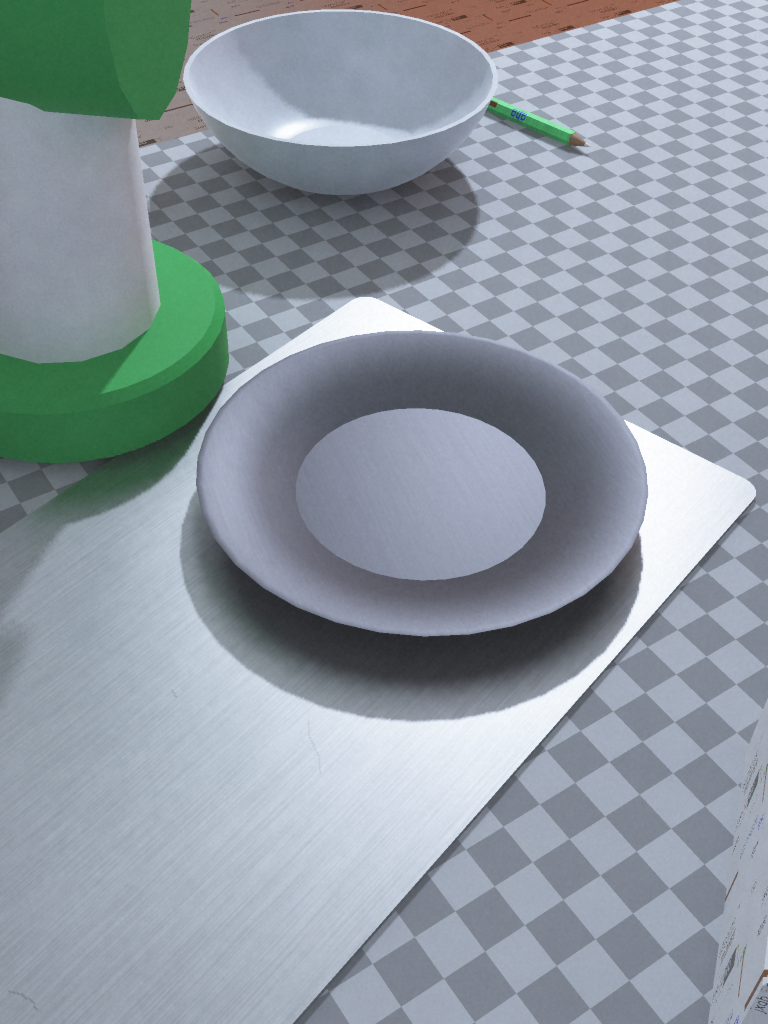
I'd like the distance from the camera to the bowl at (340, 96). Roughly is fine.
Answer: I'd estimate 75 centimetres.
I'd like the distance from the camera to the plate at (422, 483). Roughly is fine.
Answer: I'd estimate 50 centimetres.
I'd like the distance from the camera to the spot at pixel (129, 125). Roughly is fine.
Answer: I'd estimate 47 centimetres.
I'd like the distance from the camera to the spot at pixel (194, 128). Roughly is fine.
Answer: I'd estimate 251 centimetres.
I'd like the distance from the camera to the spot at pixel (452, 82). Roughly is fine.
Answer: I'd estimate 72 centimetres.
I'd like the distance from the camera to the spot at pixel (94, 838). Roughly is fine.
Answer: I'd estimate 38 centimetres.
